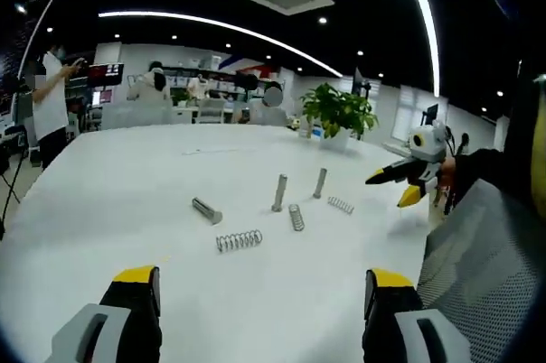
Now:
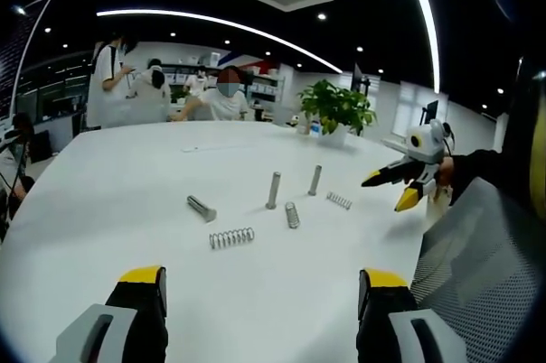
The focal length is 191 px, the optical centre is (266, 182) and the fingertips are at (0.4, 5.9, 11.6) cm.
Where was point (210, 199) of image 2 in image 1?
[215, 201]
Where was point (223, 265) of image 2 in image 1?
[229, 267]
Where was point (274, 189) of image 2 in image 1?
[280, 191]
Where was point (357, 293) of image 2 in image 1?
[363, 293]
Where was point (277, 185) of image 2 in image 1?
[284, 187]
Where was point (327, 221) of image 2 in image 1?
[332, 226]
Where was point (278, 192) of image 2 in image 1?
[285, 195]
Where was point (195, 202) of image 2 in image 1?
[200, 204]
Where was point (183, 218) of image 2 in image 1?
[187, 221]
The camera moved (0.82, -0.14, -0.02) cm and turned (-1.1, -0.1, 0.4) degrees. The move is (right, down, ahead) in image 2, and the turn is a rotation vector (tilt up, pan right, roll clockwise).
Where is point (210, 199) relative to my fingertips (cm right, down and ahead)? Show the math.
Same point in image 1: (215, 201)
Lens distortion: small
With the camera's turn undone = (215, 201) rotated by (1.1, 0.1, -0.4) degrees = (216, 198)
Disparity in x = 216 - 210 = 6 px, too small to triangulate
Depth by eye ~ 29.9 cm
Right of the camera ~ -9.0 cm
Down from the camera ~ 2.6 cm
From the fingertips = (right, down, depth) - fingertips = (-9.0, 2.6, 29.9) - (0.4, 5.9, 11.6) = (-9.4, -3.3, 18.3) cm
Would the fingertips close on that exact spot? no
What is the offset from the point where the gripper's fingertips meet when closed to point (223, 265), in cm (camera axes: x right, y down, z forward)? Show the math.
Same point in image 1: (229, 267)
Lens distortion: small
With the camera's turn undone = (229, 267) rotated by (1.1, 0.1, -0.4) degrees = (230, 263)
Disparity in x = 230 - 223 = 7 px, too small to triangulate
Depth by eye ~ 18.3 cm
Right of the camera ~ -4.5 cm
Down from the camera ~ 8.6 cm
From the fingertips = (right, down, depth) - fingertips = (-4.5, 8.6, 18.3) - (0.4, 5.9, 11.6) = (-4.9, 2.7, 6.7) cm
Would the fingertips close on that exact spot? no
